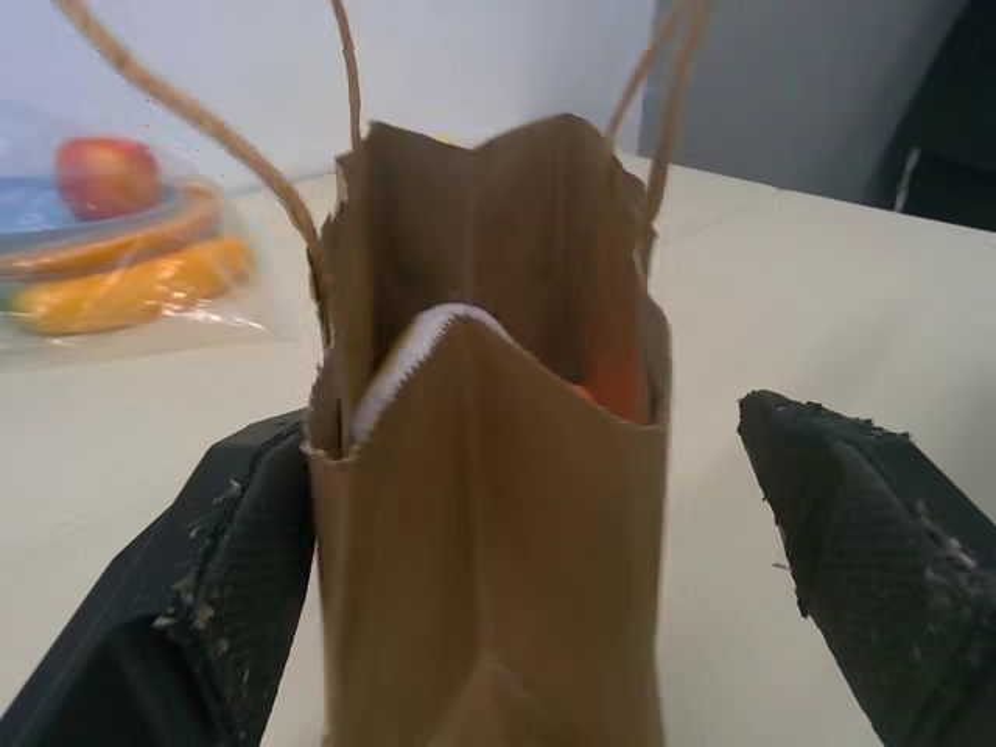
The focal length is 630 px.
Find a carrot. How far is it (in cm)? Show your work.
Location: (101, 302)
Endpoints: (126, 267), (141, 323)
Size in pixels = sqrt((141 - 126)^2 + (323 - 267)^2) = 58 px
True size ≈ 3.8 cm
Depth = focal length * true size / size in pixels = 630 * 3.8 / 58 = 41.3 cm
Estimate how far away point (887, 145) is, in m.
0.894
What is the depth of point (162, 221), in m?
0.420
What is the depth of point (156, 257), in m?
0.402
